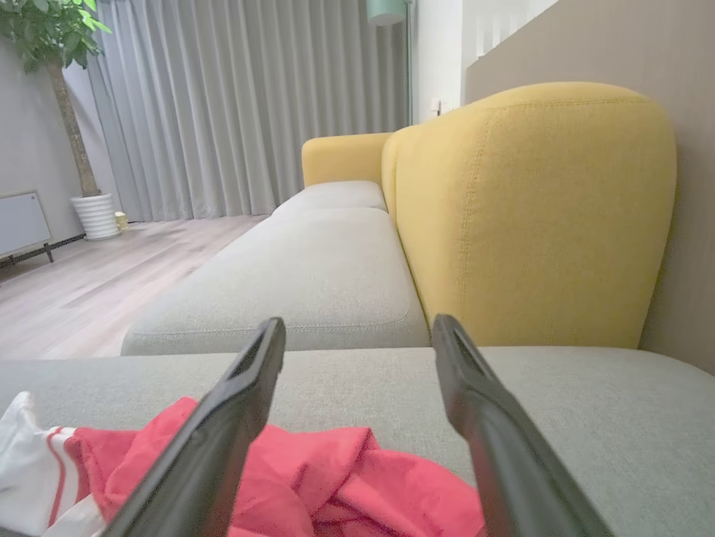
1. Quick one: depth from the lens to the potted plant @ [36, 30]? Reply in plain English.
Maybe 2.64 m.
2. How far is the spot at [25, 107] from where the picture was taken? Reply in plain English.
2.74 m, roughly.
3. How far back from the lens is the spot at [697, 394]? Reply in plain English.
Estimated at 0.35 m.
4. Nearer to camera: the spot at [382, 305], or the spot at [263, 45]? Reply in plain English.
The spot at [382, 305] is closest.
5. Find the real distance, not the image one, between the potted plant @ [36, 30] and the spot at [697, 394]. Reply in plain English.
3.98 m or so.
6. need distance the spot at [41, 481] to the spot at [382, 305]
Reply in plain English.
Close to 0.52 m.
